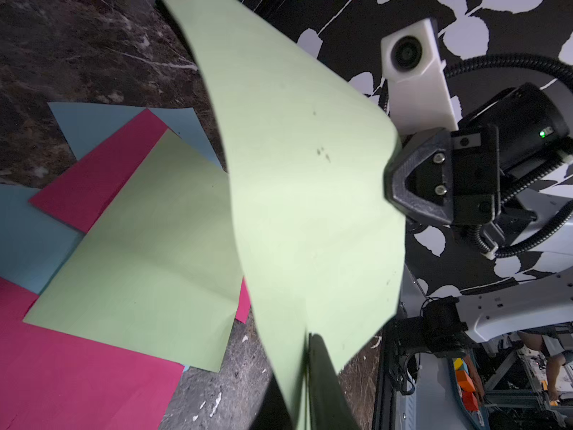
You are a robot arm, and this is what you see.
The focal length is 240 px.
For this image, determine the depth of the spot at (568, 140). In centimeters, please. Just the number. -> 17.7
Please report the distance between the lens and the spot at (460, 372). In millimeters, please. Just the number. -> 706
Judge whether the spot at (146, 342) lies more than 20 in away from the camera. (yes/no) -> No.
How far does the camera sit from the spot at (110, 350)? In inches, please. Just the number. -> 7.4
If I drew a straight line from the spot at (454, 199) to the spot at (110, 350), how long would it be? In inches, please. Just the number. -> 10.5
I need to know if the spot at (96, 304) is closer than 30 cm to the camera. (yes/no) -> Yes.
